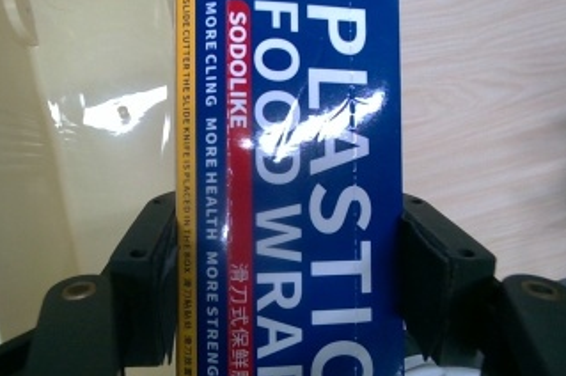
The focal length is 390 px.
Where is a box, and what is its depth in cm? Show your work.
Position in the image: (290, 339)
Edge pixels: (178, 195), (400, 193)
Apparent span = sqrt((400 - 178)^2 + (195 - 193)^2) = 222 px
Real span: about 5.2 cm
Depth = focal length * real span / apparent span = 390 * 5.2 / 222 = 9.1 cm
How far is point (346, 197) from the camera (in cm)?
9.0
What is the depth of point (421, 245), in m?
0.08
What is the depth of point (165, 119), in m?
0.37
